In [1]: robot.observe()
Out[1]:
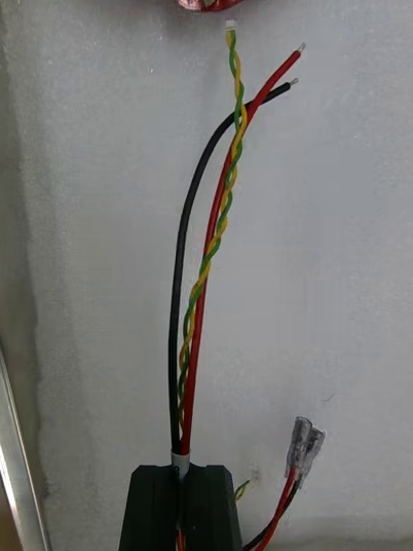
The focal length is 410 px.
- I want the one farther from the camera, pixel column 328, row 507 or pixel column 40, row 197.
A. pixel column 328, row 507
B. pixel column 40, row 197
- A.
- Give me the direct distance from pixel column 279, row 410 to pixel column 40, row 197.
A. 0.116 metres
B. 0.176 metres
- A.
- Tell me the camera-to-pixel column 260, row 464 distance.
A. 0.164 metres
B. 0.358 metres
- A.
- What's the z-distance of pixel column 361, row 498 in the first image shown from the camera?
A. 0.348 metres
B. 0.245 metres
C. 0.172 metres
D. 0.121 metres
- C.
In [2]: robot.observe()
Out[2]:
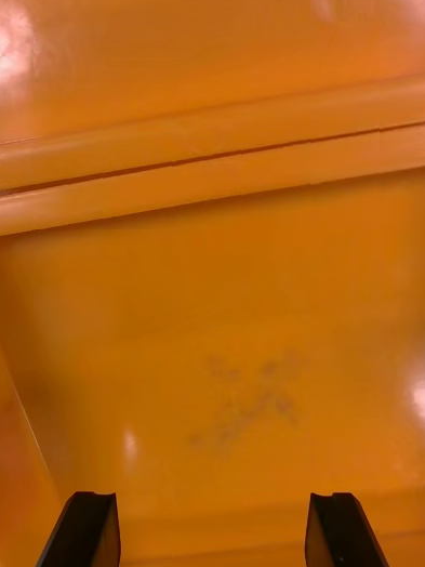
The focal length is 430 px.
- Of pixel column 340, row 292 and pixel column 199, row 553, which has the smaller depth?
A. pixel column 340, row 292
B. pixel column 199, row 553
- A.
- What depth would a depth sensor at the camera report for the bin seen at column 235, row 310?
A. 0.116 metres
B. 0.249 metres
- B.
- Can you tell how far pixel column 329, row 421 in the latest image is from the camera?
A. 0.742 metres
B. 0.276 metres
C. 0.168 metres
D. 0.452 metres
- B.
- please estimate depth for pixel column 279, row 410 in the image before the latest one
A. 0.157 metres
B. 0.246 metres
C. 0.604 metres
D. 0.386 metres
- A.
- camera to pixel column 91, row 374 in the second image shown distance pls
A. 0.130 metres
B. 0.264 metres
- B.
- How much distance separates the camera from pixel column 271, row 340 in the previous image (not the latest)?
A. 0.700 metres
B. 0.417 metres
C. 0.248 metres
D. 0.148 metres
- D.
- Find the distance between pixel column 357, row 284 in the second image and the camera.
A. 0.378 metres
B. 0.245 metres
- B.
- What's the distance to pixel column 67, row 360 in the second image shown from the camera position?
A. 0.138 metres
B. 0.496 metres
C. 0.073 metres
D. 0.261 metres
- D.
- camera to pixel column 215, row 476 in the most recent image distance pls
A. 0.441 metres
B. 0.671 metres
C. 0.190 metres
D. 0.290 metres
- D.
